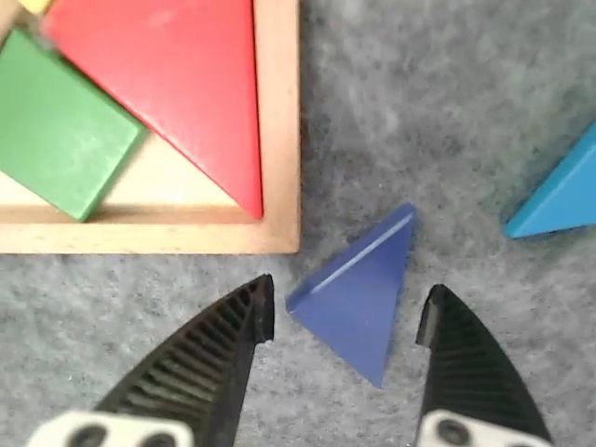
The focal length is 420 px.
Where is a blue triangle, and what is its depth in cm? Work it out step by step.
Location: (345, 303)
Opposite edges: (307, 278), (397, 296)
Size in the image = sqrt((397 - 307)^2 + (296 - 278)^2) = 92 px
Physical size ≈ 2.8 cm
Depth = focal length * physical size / size in the image = 420 * 2.8 / 92 = 12.8 cm
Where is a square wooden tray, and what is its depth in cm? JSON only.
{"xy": [162, 207], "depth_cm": 12.2}
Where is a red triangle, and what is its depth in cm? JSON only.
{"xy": [174, 60], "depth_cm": 10.0}
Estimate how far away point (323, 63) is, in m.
0.11
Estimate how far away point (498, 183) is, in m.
0.12
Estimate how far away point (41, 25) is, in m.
0.10
